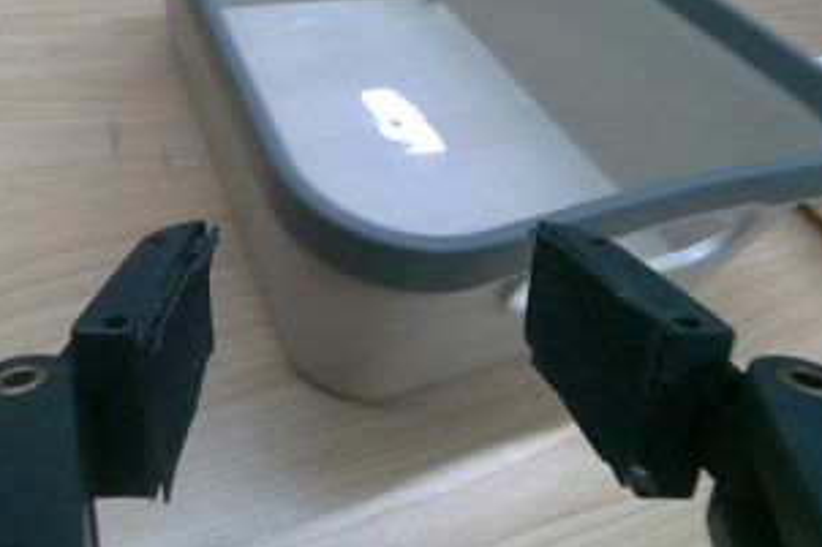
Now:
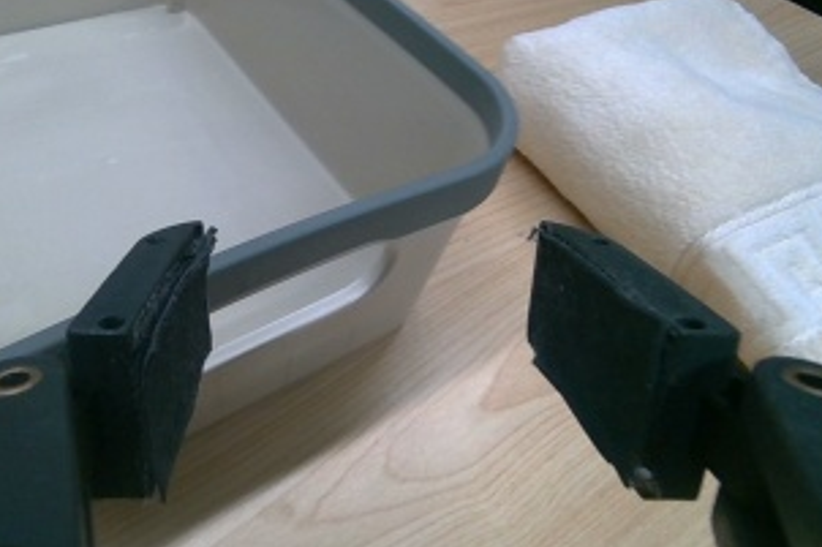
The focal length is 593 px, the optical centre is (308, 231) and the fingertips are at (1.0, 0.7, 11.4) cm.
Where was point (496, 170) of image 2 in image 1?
out of view
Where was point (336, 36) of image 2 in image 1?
[635, 33]
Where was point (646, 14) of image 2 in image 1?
out of view
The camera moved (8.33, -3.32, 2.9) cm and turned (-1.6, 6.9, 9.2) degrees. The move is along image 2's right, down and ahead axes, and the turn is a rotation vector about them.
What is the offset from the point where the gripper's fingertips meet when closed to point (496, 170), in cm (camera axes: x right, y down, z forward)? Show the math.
In image 1: out of view, so can't triangulate
Estimated depth ≈ 15.4 cm
Right of the camera = (x − centre x) × depth / focal length = (496 − 308) × 15.4 / 593 = 4.9 cm
Down from the camera = (y − centre y) × depth / focal length = (170 − 231) × 15.4 / 593 = -1.6 cm
From the fingertips = (right, down, depth) − fingertips = (4.9, -1.6, 15.4) − (1.0, 0.7, 11.4) = (3.9, -2.3, 4.0) cm
Would closing now pinch that exact spot? no
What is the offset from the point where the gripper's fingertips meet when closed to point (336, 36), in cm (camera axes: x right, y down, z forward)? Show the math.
In image 1: (635, 33)
Lens distortion: small
Corrected for the turn = (635, 33) rotated by (1.6, -6.9, -9.2) degrees = (516, -17)
Parallax in x = 516 − 336 = 180 px
Pixels from centre = 516 − 308 = 208 px
Depth = (focal length × move right − pixels from centre × move ahead) / parallax = (593 × 8.33 − 208 × 2.9) / 180 = (4939.69 − 603.2) / 180 = 4336.49 / 180 = 24.1 cm
Right of the camera = (x − centre x) × depth / focal length = (336 − 308) × 24.1 / 593 = 1.1 cm
Down from the camera = (y − centre y) × depth / focal length = (36 − 231) × 24.1 / 593 = -7.9 cm
From the fingertips = (right, down, depth) − fingertips = (1.1, -7.9, 24.1) − (1.0, 0.7, 11.4) = (0.1, -8.6, 12.7) cm
Would closing now pinch that exact spot? no
